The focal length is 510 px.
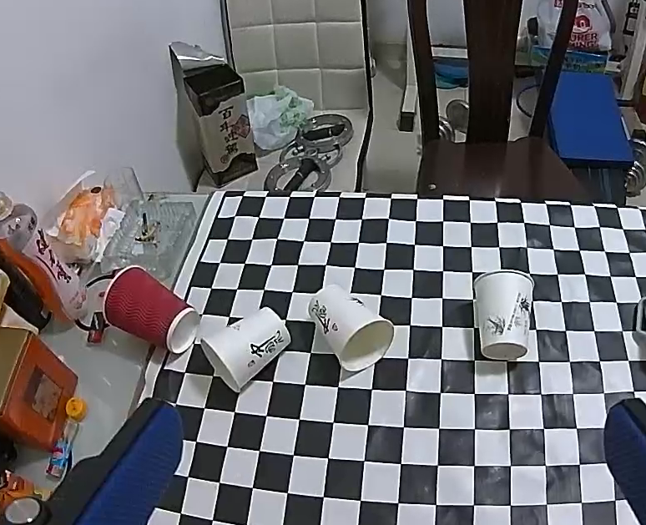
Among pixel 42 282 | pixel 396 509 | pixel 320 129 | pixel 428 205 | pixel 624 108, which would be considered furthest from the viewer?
pixel 624 108

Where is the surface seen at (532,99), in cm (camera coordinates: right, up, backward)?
(73.6, 58.6, -166.0)

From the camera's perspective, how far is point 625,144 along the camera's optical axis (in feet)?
4.783

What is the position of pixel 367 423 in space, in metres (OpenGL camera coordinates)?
(0.043, -0.165, -0.508)

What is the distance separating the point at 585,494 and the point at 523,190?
0.830 meters

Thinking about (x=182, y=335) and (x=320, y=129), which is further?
(x=320, y=129)

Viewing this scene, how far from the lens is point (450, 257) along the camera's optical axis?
627mm

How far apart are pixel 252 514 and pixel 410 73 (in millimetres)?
1913

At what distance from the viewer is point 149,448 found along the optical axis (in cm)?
10.5

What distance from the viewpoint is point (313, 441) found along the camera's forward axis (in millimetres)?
504

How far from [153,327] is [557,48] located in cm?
104.6

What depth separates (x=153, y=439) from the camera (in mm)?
107

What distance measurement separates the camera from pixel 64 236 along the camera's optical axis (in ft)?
2.247

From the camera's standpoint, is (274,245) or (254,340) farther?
(274,245)

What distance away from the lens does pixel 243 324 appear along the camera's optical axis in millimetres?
542

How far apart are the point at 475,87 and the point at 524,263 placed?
0.676 m

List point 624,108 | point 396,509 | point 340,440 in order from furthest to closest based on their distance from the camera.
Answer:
point 624,108 → point 340,440 → point 396,509

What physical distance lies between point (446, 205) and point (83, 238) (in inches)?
20.61

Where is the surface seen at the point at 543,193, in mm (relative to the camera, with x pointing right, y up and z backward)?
(507, 161, -1102)

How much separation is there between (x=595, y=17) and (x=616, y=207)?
4.464ft

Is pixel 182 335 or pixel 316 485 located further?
pixel 182 335

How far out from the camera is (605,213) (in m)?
0.634

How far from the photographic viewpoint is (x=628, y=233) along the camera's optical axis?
0.608m
